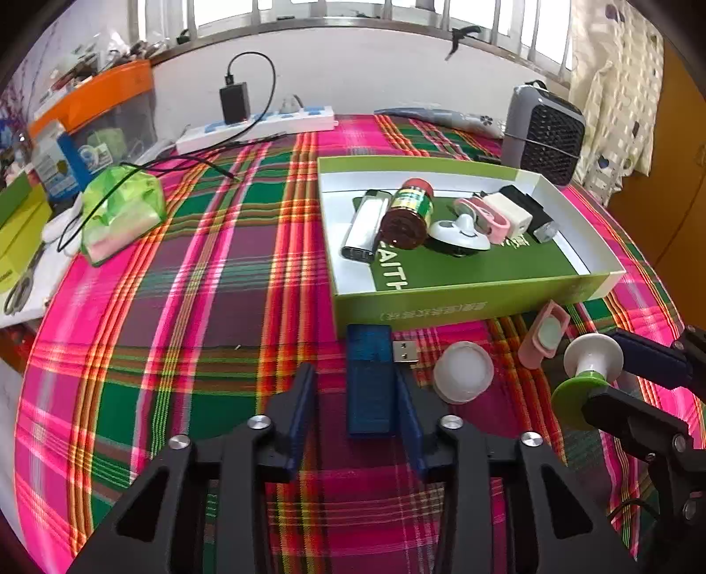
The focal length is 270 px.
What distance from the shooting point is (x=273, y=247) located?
0.183m

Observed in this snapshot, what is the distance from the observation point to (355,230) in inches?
6.94

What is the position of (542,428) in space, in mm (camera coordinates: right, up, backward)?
(102, -69, -108)

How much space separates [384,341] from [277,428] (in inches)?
2.59

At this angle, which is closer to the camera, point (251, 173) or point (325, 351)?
point (325, 351)

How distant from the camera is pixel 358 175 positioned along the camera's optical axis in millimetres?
214

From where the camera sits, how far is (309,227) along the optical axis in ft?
0.645

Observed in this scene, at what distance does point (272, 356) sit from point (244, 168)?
0.775 feet

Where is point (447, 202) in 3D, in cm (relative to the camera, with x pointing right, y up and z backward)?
(8.5, 8.7, -22.2)

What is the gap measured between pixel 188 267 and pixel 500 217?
24.4 centimetres

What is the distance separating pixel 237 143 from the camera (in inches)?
12.85

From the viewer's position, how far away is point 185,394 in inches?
4.60

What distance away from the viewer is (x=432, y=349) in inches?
5.45

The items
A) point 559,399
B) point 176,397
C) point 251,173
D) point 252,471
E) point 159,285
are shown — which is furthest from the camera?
point 251,173

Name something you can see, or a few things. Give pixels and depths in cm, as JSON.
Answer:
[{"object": "plaid cloth", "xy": [176, 309], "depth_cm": 14.9}, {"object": "green box", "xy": [463, 300], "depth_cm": 12.7}]

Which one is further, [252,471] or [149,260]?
[149,260]

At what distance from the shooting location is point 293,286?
161 mm

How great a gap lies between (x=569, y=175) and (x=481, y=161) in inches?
5.02
